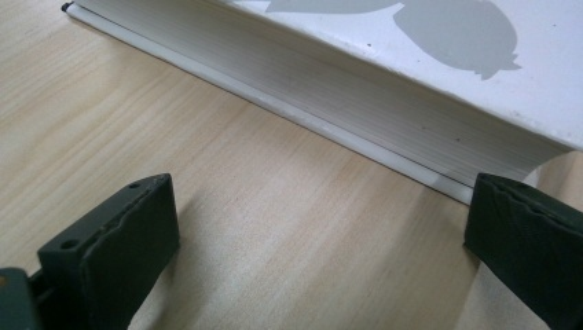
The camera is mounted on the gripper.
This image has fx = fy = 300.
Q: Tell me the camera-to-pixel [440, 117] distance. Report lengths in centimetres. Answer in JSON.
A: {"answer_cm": 8.2}
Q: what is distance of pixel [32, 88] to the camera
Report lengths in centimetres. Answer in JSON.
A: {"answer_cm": 12.3}
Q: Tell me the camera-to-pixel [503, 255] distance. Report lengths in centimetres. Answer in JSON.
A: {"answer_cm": 7.4}
